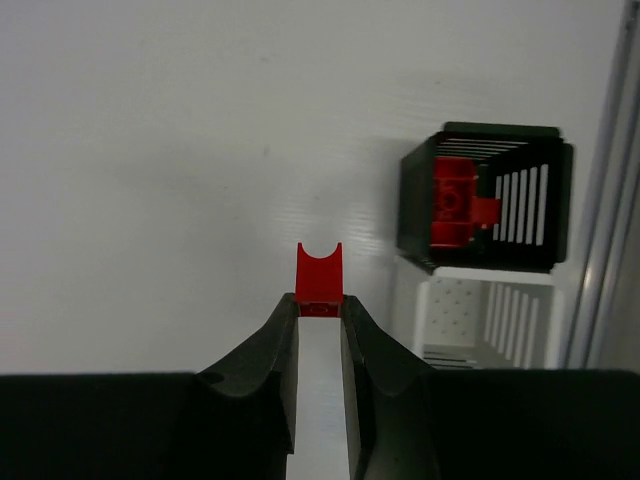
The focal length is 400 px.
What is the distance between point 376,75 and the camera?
32.1cm

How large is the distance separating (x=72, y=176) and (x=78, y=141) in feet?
0.097

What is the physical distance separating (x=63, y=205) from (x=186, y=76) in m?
0.149

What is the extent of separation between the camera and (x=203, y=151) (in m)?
0.325

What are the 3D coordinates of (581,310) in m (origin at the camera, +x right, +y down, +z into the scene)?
(0.222, 0.057, 0.340)

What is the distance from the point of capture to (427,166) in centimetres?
22.2

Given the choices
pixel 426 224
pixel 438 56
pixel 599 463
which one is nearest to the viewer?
pixel 599 463

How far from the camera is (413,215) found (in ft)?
0.857

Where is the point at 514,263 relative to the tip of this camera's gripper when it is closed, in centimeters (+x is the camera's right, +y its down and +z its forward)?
(12.3, -1.0, 10.3)

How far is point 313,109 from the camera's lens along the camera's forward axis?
1.059ft

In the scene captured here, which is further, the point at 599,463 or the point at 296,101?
the point at 296,101

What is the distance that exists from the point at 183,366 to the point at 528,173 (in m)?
0.305

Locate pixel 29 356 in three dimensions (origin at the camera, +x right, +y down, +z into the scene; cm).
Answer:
(-25.7, 9.6, 33.5)

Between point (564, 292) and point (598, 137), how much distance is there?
134mm

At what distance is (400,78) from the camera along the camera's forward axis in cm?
32.1

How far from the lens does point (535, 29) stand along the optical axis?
0.319 meters

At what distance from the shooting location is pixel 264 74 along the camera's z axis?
32.1cm

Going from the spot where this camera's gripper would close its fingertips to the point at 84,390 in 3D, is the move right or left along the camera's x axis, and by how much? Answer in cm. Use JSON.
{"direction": "left", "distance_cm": 1.8}

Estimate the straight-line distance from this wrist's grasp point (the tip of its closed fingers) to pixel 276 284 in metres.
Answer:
0.188

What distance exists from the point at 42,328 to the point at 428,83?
0.386 meters

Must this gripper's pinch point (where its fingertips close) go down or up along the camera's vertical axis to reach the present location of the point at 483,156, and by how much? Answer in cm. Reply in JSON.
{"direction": "up", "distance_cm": 8.5}

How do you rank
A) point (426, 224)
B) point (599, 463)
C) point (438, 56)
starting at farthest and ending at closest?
point (438, 56) → point (426, 224) → point (599, 463)

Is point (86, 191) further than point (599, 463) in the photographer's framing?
Yes

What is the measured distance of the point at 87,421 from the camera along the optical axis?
0.031 metres

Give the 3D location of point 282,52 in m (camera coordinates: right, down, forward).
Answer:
(-0.037, -0.157, 0.320)

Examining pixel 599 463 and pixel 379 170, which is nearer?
pixel 599 463

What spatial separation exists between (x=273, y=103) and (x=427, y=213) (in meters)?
0.172
